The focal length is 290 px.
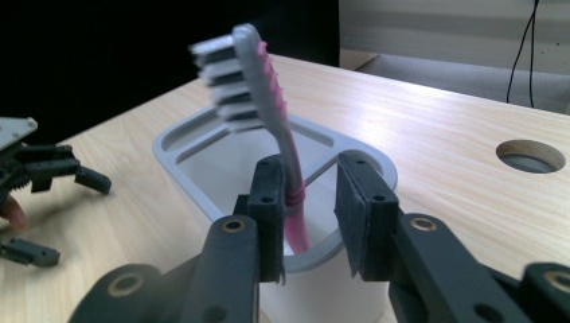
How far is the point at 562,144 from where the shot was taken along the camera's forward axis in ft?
0.893

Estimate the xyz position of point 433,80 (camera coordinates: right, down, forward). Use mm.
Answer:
(942, -515, 1824)

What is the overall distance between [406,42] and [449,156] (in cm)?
142.1

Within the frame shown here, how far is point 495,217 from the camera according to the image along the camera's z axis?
0.224 metres

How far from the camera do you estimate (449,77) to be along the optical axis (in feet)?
5.928

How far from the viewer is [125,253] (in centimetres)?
27.2

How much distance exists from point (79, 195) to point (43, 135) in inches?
27.82

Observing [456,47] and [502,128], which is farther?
[456,47]

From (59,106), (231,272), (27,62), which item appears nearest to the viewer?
(231,272)

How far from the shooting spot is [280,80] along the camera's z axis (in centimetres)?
52.0

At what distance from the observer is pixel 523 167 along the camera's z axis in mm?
278

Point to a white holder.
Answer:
(182, 144)

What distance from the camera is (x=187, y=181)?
0.492 feet

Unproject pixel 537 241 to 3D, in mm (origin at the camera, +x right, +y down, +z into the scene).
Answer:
(178, 56, 203)

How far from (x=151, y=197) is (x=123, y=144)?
16.9 cm

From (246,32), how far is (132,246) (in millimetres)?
272

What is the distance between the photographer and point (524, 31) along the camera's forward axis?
1.120 metres

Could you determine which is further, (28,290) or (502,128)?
(502,128)
